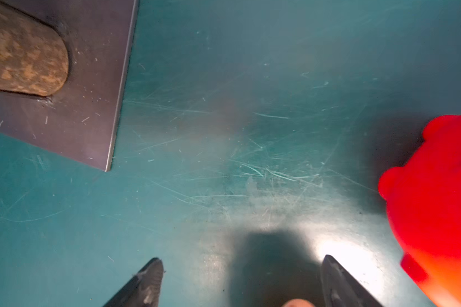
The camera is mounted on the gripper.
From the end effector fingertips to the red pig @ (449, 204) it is 4 inches.
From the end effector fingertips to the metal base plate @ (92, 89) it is 7 inches.
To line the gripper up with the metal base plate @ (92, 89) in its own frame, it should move 5 inches left and 2 inches up.
